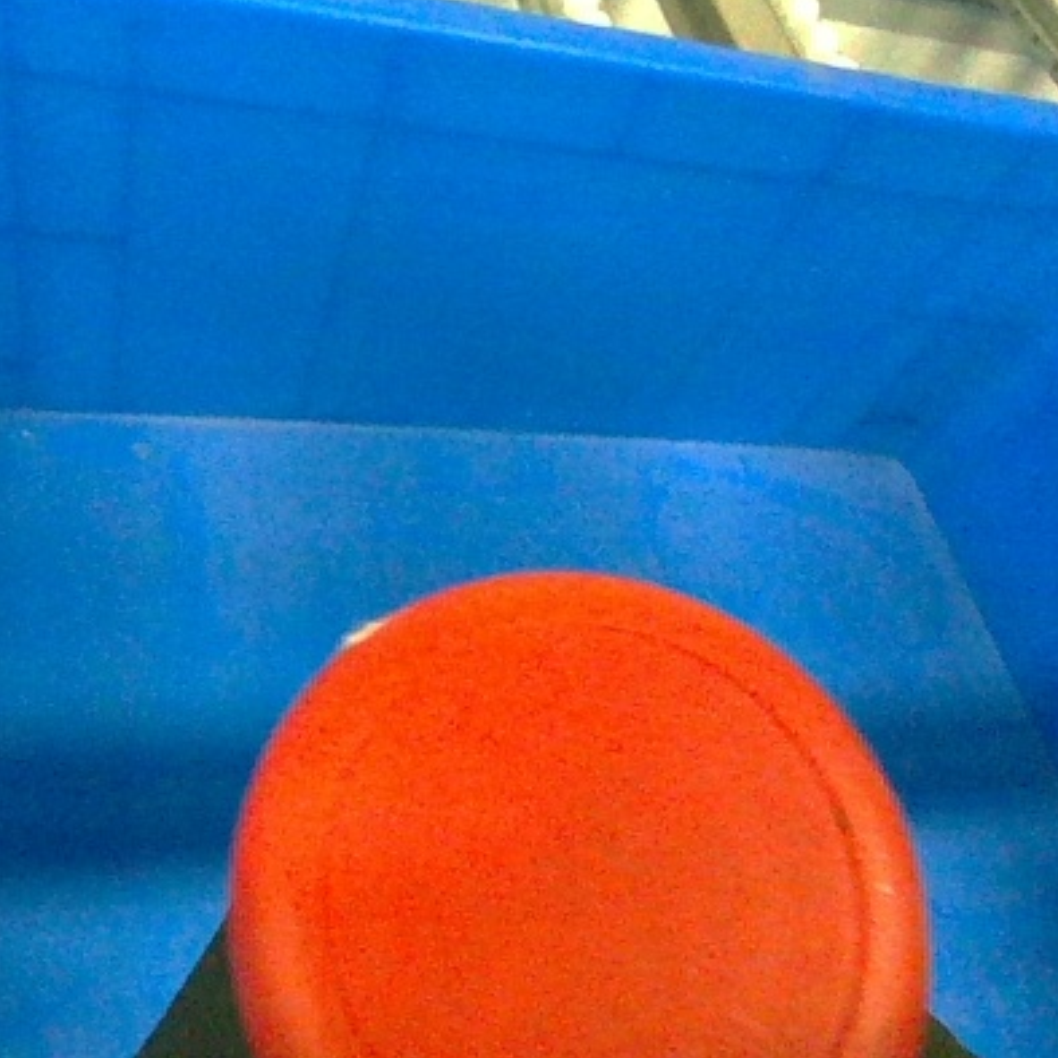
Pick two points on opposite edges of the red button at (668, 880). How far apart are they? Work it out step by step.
True size ≈ 4.1 cm
Endpoints: (232, 880), (922, 880)
Apparent size = 922 - 232 = 690 px
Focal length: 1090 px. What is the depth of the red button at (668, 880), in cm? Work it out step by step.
Depth = focal length * true size / apparent size = 1090 * 4.1 / 690 = 6.5 cm
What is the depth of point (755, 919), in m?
0.06
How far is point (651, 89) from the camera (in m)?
0.28
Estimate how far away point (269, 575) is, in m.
0.35
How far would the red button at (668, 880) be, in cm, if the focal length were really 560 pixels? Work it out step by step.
Depth = focal length * true size / apparent size = 560 * 4.1 / 690 = 3.3 cm
